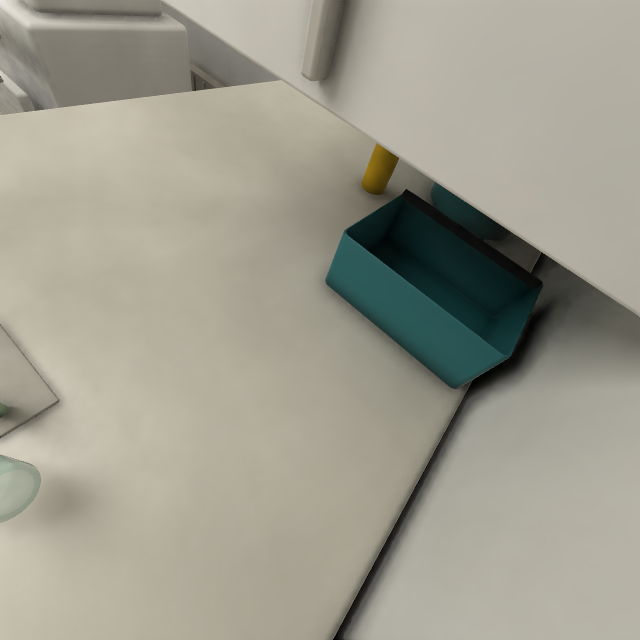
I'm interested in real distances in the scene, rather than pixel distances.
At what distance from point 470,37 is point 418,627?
1.430 ft

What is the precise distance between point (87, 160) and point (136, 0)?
109.8 cm

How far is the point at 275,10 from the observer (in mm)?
244

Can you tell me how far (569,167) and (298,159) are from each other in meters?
0.776

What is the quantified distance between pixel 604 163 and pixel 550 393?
263 mm

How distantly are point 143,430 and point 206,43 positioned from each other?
3072 mm

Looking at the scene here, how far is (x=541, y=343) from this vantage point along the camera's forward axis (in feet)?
1.508

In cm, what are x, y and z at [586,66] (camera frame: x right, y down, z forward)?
(14.0, -13.4, 15.8)

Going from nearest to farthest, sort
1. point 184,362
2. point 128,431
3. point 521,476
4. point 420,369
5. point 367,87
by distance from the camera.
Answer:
1. point 367,87
2. point 521,476
3. point 128,431
4. point 184,362
5. point 420,369

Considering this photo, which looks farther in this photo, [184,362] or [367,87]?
[184,362]

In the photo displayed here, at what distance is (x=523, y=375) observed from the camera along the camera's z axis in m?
0.432

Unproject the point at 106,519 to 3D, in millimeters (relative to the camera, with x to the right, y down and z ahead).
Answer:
(-234, 219, 328)

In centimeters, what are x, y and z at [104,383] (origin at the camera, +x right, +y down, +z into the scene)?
(-29.0, 8.5, 40.2)

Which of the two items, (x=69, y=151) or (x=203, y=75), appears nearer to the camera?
(x=69, y=151)

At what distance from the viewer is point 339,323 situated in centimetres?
55.5

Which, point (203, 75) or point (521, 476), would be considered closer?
point (521, 476)

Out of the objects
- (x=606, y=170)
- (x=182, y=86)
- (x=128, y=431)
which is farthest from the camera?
(x=182, y=86)

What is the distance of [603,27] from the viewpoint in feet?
0.485

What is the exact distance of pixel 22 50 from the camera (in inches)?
43.03

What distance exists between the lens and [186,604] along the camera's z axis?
1.007 ft

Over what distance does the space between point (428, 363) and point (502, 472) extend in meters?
0.237

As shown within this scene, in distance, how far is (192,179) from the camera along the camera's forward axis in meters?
0.680

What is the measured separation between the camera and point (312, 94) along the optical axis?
0.263 meters
